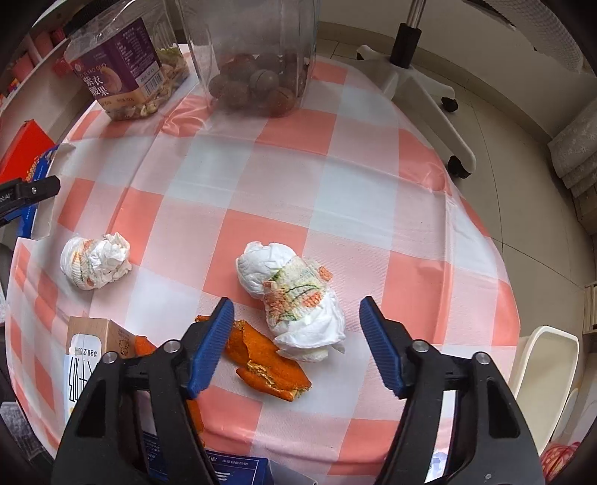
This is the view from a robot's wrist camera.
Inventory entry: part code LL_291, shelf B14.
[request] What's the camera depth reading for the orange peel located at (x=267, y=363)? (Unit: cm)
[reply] 10.6 cm.
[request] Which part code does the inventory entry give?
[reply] The part code in the entry is LL_291.
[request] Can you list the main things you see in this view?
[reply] I see crumpled white wads, pieces of orange peel, clear plastic containers, a few boxes, a checked tablecloth, a chair base and a white bin.
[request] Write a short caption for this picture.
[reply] Gripper over a cluttered checked tablecloth
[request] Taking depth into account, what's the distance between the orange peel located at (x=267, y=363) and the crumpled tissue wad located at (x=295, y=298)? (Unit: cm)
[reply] 3.9 cm.
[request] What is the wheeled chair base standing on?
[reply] The tiled floor
